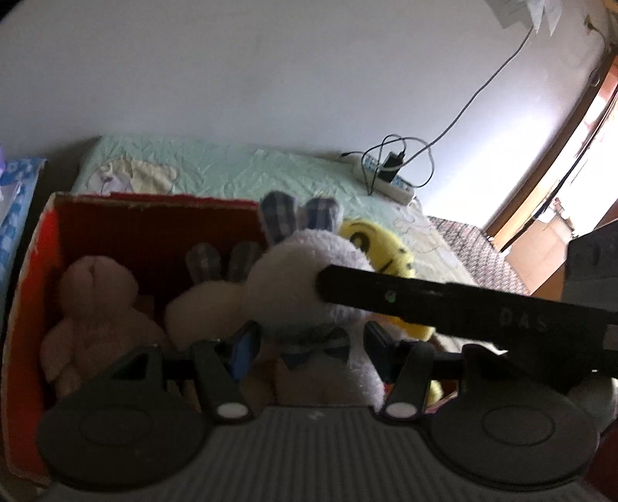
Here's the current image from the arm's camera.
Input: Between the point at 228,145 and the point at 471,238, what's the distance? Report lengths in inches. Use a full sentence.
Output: The straight-line distance between the point at 228,145 and the point at 471,238 is 40.4 in.
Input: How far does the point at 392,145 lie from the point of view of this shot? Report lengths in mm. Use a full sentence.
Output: The point at 392,145 sits 721 mm from the camera.
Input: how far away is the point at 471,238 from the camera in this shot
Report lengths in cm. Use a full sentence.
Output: In camera coordinates, the point at 471,238 has a depth of 111.2 cm.
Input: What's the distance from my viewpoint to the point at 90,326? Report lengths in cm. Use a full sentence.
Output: Looking through the camera, the point at 90,326 is about 13.5 cm away.
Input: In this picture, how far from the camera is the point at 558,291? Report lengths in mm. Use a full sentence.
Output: The z-distance from the camera to the point at 558,291 is 1065 mm.
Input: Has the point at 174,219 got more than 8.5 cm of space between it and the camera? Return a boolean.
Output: true
